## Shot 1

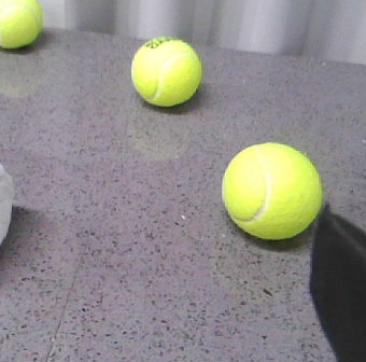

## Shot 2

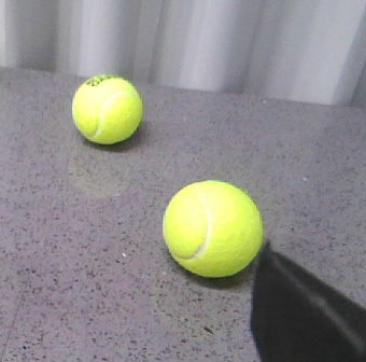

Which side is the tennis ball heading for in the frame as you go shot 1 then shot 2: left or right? Left
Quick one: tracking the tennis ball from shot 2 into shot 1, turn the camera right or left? Right
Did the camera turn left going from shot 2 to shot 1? Yes
